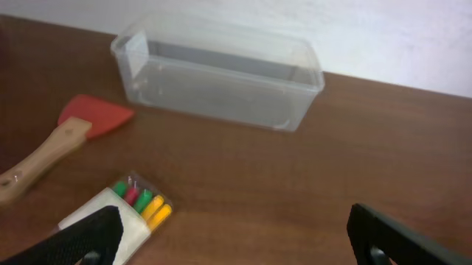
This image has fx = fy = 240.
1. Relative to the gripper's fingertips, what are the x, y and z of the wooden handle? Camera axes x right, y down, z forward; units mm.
(-222, -27, 216)
